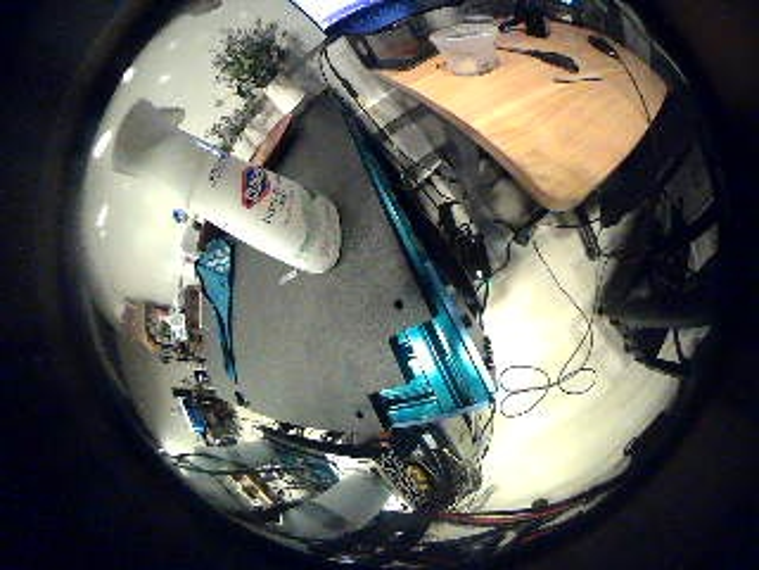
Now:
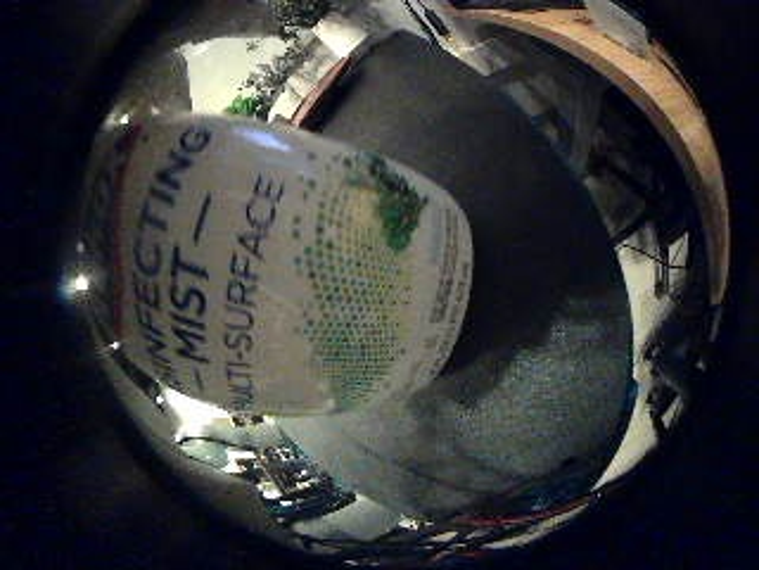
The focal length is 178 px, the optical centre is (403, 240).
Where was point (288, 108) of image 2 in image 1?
[245, 154]
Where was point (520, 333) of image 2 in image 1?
[355, 238]
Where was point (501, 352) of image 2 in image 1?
[351, 247]
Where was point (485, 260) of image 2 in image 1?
[344, 218]
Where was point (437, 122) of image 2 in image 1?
[333, 168]
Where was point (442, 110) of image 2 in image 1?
[335, 162]
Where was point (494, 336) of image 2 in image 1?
[348, 242]
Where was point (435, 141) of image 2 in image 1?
[331, 178]
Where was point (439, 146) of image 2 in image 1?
[332, 180]
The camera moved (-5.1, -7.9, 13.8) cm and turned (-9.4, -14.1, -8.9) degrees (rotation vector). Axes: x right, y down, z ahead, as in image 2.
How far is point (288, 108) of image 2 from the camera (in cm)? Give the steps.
Match in image 1: (245, 154)
Lens distortion: too large to triangulate
Depth ≈ 40.1 cm
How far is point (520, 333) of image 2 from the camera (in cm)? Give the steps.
Match in image 1: (355, 238)
Lens distortion: too large to triangulate
Depth ≈ 6.2 cm
